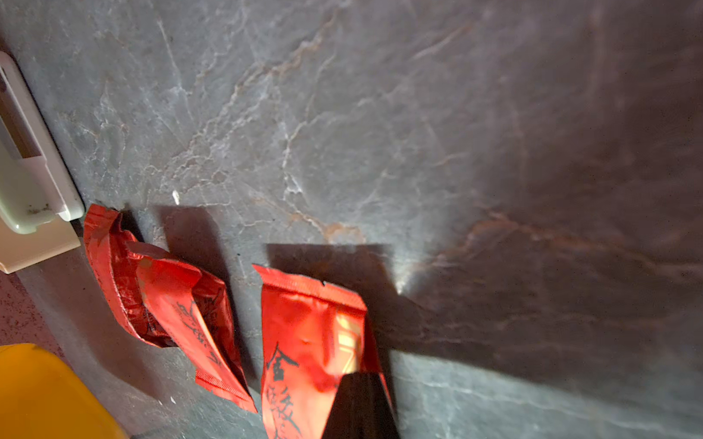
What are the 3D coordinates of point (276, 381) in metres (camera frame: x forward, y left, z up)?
(0.117, 0.030, -0.062)

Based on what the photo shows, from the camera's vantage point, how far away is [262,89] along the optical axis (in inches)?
3.75

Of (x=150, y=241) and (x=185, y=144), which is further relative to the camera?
(x=150, y=241)

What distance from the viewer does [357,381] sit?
0.08m

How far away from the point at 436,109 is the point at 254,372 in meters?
0.17

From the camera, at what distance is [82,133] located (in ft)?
0.59

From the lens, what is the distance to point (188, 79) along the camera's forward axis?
0.11 meters

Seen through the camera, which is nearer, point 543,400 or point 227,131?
point 543,400

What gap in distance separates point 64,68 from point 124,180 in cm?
6.2

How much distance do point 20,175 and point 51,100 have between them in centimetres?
5.2

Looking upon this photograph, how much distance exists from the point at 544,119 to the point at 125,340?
0.39m

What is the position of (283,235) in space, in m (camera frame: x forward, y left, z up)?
(0.114, 0.026, -0.006)

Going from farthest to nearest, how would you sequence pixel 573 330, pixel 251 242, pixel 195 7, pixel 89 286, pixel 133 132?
1. pixel 89 286
2. pixel 133 132
3. pixel 251 242
4. pixel 195 7
5. pixel 573 330

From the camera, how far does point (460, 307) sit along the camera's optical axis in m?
0.08

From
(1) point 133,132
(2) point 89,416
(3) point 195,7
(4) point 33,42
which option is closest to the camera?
(3) point 195,7

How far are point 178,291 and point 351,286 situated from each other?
0.292ft

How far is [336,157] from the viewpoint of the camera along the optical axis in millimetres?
89

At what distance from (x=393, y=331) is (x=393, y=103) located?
0.227 feet

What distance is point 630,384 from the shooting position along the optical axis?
2.59 inches

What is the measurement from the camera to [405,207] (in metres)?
0.08

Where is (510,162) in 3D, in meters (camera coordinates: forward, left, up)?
(0.065, -0.036, 0.012)

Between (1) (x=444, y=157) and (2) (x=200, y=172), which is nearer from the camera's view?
(1) (x=444, y=157)

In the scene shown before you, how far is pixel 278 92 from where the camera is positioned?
9.2 centimetres
